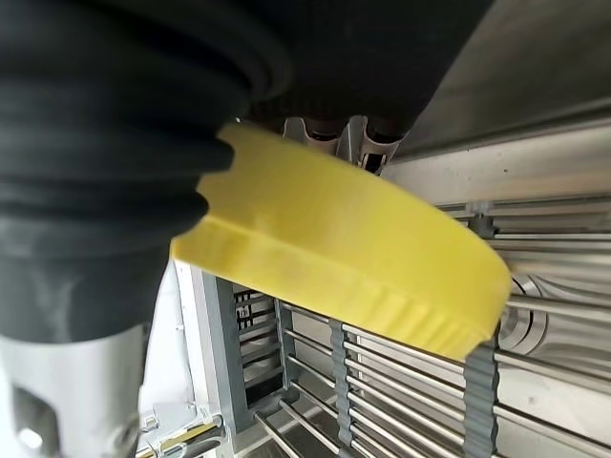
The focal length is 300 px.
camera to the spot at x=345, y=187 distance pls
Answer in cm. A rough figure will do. 10 cm.
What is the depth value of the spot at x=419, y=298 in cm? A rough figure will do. 11 cm.
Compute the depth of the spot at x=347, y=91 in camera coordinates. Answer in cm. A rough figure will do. 7 cm.
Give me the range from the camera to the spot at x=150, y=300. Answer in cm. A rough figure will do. 7 cm.
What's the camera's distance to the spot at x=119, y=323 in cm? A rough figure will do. 6 cm.
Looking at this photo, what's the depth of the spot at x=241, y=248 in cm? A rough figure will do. 10 cm.
